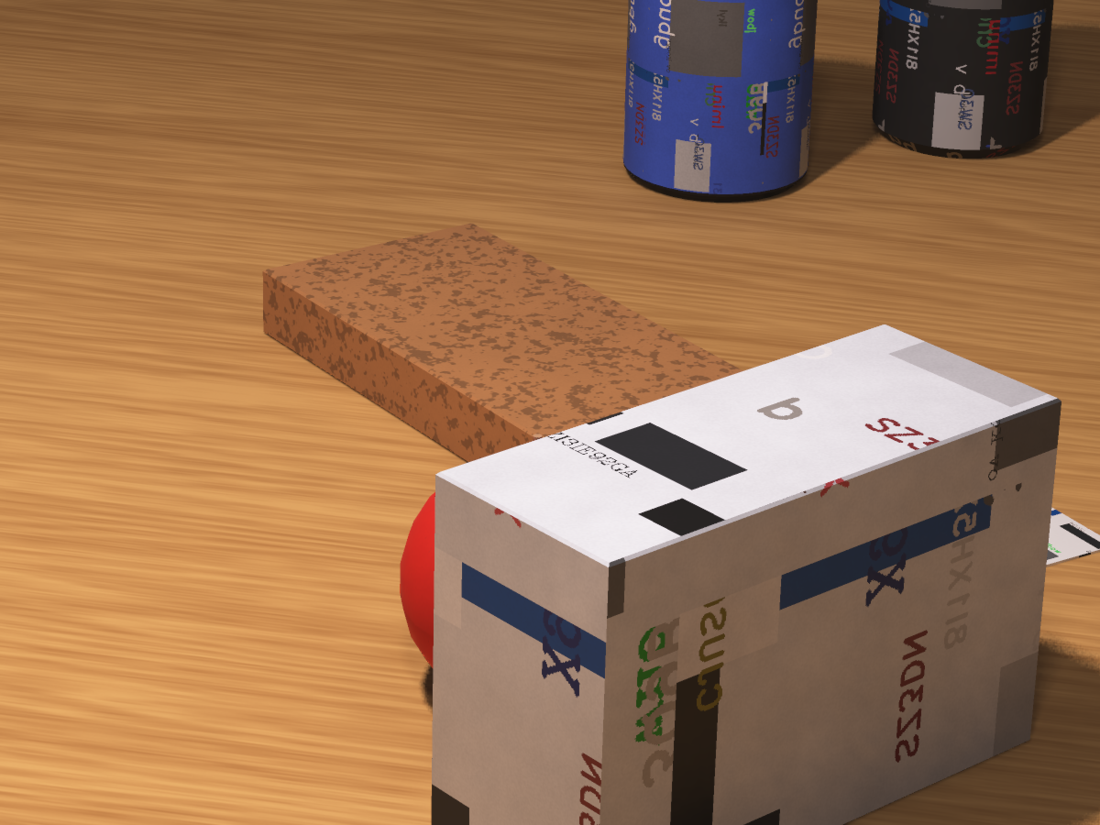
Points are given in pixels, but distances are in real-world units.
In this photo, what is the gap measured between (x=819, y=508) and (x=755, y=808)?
0.083 m

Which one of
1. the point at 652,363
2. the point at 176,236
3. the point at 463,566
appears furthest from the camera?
the point at 176,236

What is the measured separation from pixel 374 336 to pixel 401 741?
233 mm

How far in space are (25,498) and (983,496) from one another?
33.4cm

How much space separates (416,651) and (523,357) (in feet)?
0.547

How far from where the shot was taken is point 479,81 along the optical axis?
4.845ft

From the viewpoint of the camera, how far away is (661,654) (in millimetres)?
843

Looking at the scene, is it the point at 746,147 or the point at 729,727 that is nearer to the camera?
the point at 729,727

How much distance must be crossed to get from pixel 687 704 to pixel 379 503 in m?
0.255

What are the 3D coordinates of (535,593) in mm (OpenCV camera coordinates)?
(-4, 45, 845)

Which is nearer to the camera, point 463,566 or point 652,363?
point 463,566

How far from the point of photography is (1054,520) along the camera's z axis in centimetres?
109.0

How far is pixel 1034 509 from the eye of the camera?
92.5 centimetres

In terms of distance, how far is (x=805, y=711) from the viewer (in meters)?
0.888

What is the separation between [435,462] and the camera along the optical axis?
1.120 m

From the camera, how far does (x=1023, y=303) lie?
125.9cm

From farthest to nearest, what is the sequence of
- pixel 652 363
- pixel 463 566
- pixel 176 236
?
1. pixel 176 236
2. pixel 652 363
3. pixel 463 566

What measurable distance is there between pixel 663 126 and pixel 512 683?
51.2cm

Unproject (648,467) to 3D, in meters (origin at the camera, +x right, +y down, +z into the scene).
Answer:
(0.025, 0.014, 0.870)

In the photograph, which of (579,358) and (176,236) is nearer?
(579,358)

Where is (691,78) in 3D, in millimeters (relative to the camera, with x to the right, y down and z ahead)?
(55, -129, 1325)

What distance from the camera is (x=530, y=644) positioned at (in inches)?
33.56

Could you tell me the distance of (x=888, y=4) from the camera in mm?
1392
